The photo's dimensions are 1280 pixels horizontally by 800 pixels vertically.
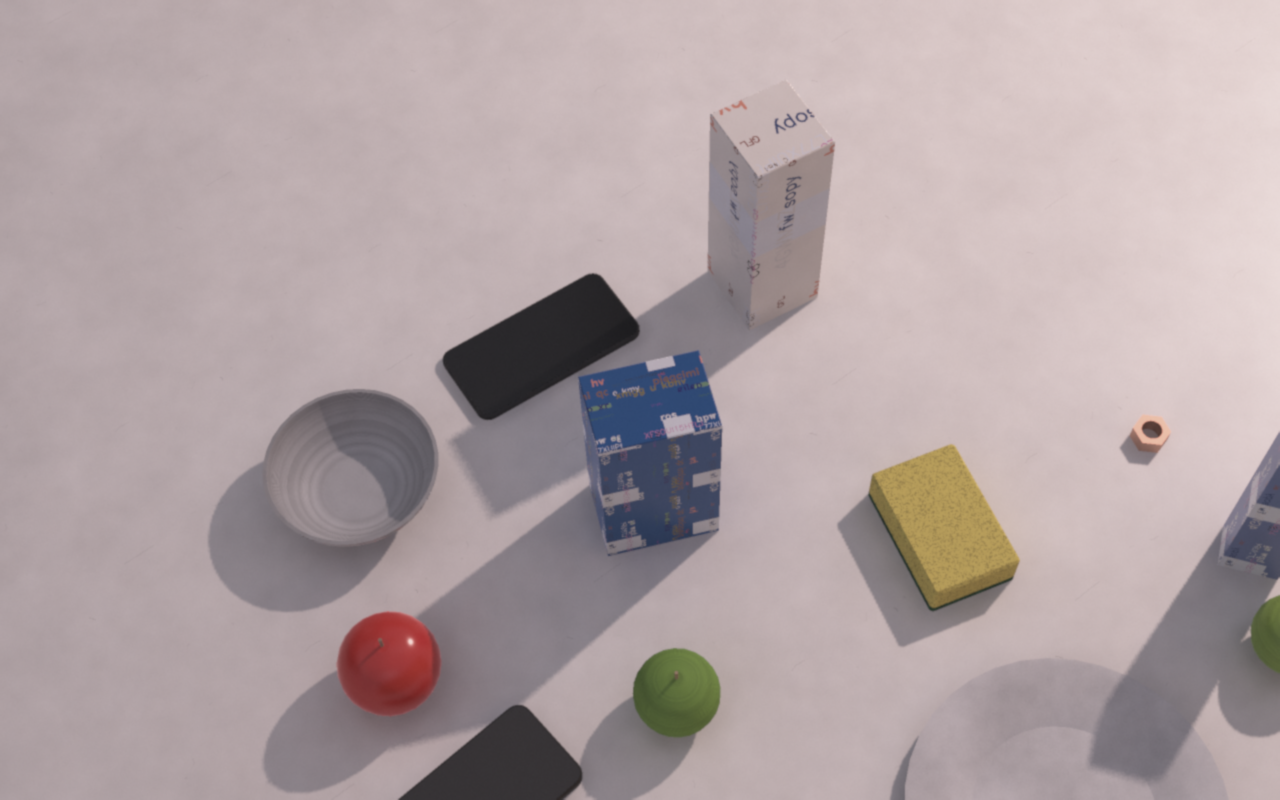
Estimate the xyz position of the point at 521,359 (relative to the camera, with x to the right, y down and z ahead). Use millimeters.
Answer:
(-97, -33, 1444)

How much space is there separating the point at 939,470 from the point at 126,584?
63.1 centimetres

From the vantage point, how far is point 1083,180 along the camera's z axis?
1.53 meters

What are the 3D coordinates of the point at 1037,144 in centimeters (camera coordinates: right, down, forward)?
(34.9, -22.5, 155.2)

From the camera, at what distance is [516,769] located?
1270mm

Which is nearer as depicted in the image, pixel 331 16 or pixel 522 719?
pixel 522 719

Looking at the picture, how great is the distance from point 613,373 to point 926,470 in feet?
0.89

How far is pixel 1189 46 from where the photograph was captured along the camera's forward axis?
1.60m

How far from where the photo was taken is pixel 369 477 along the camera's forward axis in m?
1.40

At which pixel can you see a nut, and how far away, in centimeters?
[1152,425], 140.1 centimeters

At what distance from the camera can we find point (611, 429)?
1227 mm

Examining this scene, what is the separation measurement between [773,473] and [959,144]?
1.211 feet

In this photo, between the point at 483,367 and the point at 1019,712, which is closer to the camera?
the point at 1019,712

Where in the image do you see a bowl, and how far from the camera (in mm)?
(350, 467), 1402 mm

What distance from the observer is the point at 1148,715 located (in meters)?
1.27

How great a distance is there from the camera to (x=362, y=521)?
1377mm

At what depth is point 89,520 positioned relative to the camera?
1.39 m

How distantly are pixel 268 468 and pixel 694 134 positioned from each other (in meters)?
0.49
